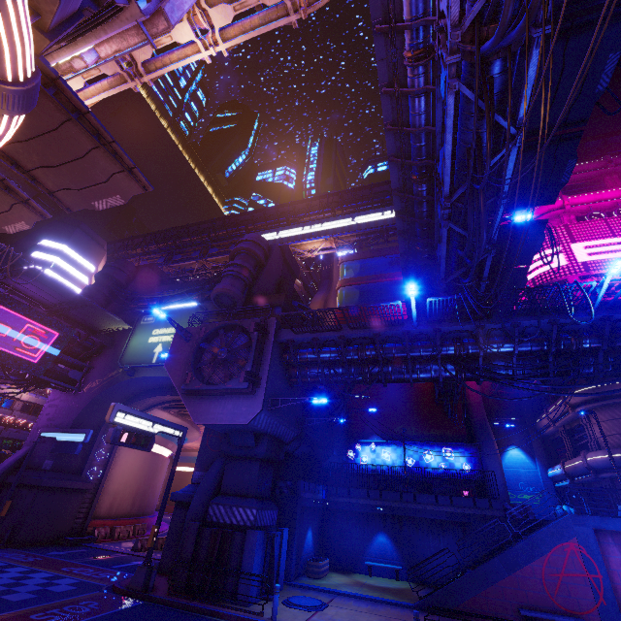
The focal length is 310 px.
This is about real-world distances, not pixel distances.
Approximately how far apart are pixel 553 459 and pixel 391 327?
29022 mm

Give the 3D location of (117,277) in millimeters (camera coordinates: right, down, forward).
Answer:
(-20354, -3435, 32812)

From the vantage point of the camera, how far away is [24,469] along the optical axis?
25.1 meters

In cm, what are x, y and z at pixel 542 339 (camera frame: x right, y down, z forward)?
(1114, 137, 1488)

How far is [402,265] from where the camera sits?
21438 millimetres

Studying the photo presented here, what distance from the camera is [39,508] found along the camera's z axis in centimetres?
2295

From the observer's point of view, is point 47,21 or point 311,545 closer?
point 47,21

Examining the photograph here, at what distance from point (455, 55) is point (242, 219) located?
2050 inches

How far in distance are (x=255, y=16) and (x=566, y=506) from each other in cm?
4294

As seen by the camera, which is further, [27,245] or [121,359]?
[27,245]

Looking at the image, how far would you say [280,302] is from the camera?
25547mm

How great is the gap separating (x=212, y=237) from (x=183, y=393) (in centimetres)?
4267

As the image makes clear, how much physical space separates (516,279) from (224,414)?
71.8ft

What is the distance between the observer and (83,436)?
22.3m

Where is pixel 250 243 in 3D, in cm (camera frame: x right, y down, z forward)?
(-544, -615, 2830)

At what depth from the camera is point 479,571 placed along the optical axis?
50.5 feet

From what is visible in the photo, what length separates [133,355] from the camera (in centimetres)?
2714

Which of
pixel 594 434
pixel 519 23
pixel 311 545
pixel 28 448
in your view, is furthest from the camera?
pixel 28 448

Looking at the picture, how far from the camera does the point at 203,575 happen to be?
1400cm

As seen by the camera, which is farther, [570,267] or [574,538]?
[570,267]

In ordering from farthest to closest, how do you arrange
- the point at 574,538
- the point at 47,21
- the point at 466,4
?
1. the point at 574,538
2. the point at 466,4
3. the point at 47,21

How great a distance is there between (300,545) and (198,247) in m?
51.2

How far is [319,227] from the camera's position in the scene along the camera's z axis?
50.2 m
